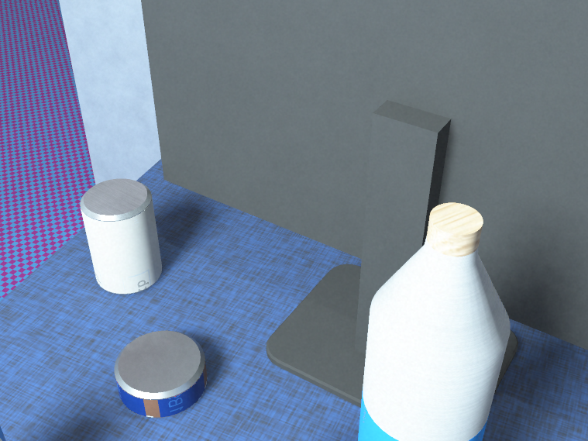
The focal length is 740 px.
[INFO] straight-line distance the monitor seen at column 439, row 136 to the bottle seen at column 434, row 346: 19.0 centimetres
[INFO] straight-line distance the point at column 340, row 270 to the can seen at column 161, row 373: 24.6 centimetres
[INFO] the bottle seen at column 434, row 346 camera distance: 43.2 centimetres
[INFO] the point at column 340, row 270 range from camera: 83.6 centimetres
